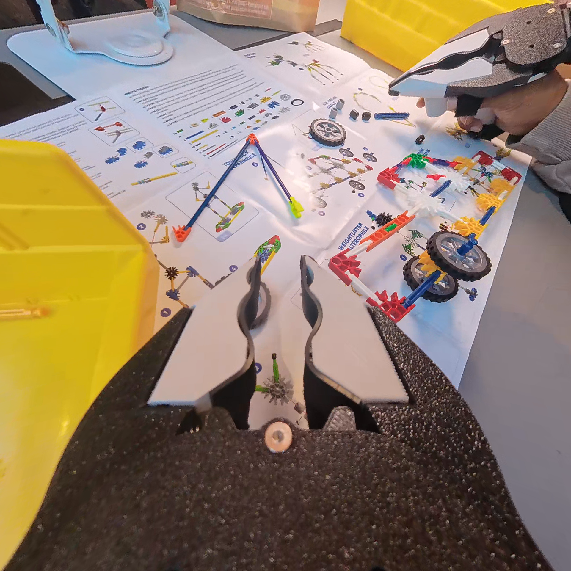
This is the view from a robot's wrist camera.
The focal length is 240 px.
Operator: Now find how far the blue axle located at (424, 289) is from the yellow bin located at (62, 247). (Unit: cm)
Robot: 22.1 cm
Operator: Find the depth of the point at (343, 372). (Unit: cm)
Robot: 7.1 cm
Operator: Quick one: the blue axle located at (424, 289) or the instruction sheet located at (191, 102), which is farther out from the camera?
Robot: the instruction sheet
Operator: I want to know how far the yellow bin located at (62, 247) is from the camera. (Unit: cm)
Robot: 12.2 cm
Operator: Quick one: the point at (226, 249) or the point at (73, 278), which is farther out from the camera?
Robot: the point at (226, 249)
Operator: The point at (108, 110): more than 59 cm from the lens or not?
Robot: no
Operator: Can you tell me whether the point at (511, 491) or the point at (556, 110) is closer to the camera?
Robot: the point at (511, 491)
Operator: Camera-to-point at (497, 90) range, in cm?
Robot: 25.5 cm
